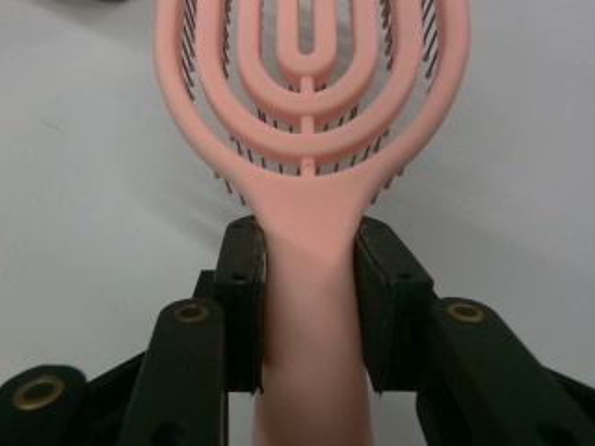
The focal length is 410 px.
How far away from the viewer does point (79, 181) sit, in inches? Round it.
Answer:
6 inches.
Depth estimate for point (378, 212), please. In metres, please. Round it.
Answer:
0.14 metres.
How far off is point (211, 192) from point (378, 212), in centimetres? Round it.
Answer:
6 centimetres.
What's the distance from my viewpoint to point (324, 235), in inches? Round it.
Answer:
4 inches.
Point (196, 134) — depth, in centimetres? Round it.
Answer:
9 centimetres.
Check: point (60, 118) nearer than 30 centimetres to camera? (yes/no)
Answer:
Yes.
